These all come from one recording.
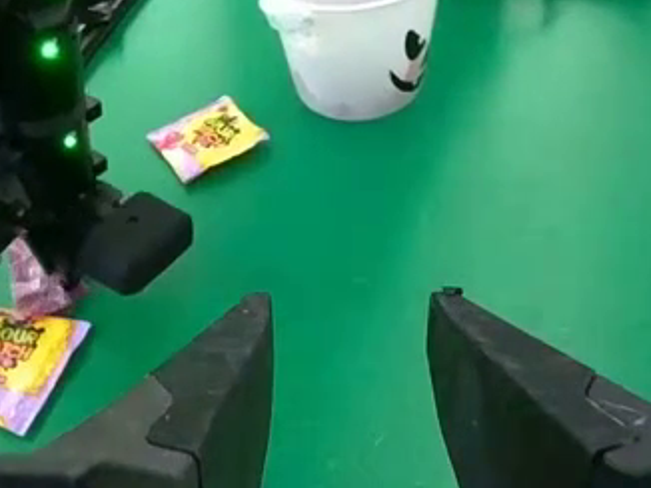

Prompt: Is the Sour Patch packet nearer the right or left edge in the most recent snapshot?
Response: left

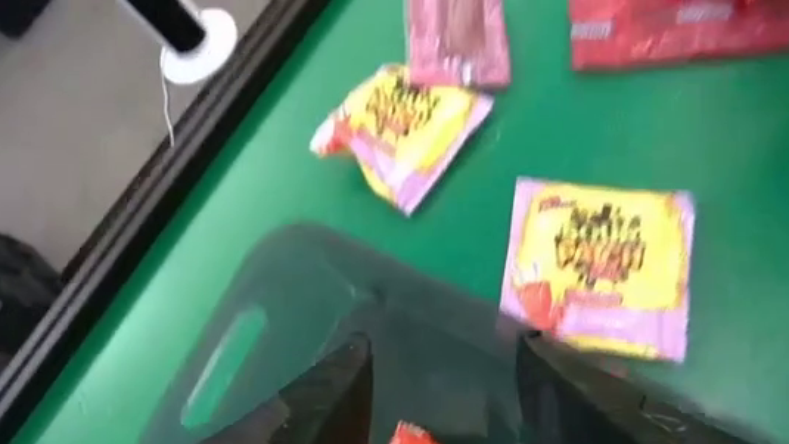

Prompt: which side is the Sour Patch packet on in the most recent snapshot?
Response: right

